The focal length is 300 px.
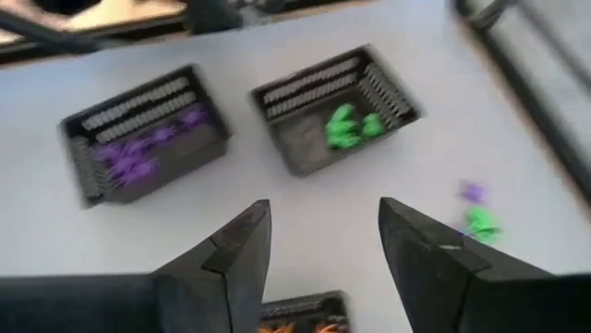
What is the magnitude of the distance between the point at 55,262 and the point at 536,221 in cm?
51.3

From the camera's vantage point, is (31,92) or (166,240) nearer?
(166,240)

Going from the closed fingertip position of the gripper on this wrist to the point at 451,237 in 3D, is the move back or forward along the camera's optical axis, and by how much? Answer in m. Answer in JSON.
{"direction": "back", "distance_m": 0.035}

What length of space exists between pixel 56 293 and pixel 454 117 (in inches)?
16.39

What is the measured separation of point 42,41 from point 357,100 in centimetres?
37.8

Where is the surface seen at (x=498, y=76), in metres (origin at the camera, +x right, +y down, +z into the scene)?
(0.275, -0.117, 0.397)

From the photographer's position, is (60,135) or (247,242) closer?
(247,242)

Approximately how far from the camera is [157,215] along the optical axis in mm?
327

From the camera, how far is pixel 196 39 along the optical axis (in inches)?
16.85

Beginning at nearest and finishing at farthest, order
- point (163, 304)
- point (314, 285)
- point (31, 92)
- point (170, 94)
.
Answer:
point (163, 304) → point (314, 285) → point (170, 94) → point (31, 92)

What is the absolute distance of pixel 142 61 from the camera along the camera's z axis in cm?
41.2

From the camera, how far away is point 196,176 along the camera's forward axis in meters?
0.345

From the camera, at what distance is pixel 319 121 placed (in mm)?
372

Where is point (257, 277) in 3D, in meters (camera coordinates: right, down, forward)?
(-0.010, 0.033, 0.085)

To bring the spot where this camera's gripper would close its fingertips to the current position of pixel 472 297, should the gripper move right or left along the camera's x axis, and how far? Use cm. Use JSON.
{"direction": "right", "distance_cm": 2.5}

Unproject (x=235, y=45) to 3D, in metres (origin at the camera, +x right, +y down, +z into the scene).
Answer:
(-0.084, -0.168, 0.424)

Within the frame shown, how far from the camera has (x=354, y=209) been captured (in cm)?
32.8

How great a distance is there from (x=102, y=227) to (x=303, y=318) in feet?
0.771

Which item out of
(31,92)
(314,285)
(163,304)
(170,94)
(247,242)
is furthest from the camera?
(31,92)

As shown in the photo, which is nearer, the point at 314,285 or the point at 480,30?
the point at 314,285

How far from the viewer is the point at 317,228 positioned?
0.320 meters

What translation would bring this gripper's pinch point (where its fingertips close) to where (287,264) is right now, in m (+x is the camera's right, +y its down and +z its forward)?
(-0.017, 0.085, 0.197)

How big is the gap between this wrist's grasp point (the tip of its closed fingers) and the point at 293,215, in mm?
221

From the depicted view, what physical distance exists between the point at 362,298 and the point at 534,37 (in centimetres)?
43.2

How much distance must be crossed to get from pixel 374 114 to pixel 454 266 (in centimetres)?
32.5

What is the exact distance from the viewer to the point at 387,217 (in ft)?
0.314

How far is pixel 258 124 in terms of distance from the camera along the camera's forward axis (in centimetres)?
37.2
